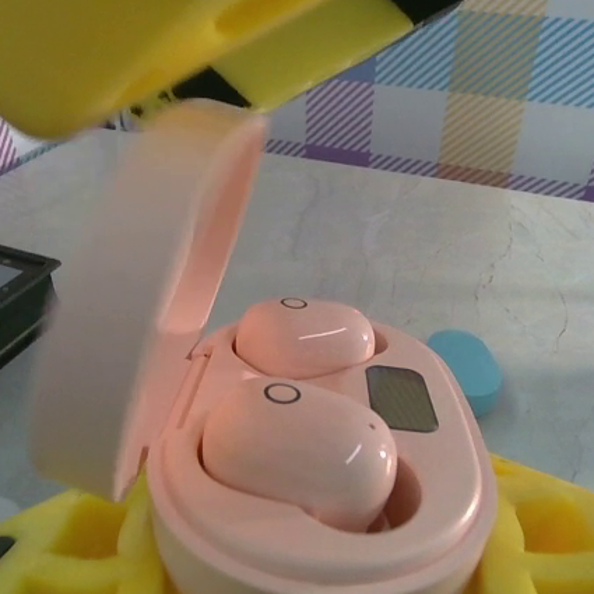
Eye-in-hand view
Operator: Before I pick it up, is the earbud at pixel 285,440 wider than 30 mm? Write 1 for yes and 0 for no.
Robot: 0
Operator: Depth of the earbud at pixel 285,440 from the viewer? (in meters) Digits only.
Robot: 0.054
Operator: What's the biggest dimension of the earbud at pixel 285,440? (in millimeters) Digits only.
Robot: 20
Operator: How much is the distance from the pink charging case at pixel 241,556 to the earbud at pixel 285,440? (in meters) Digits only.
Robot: 0.011
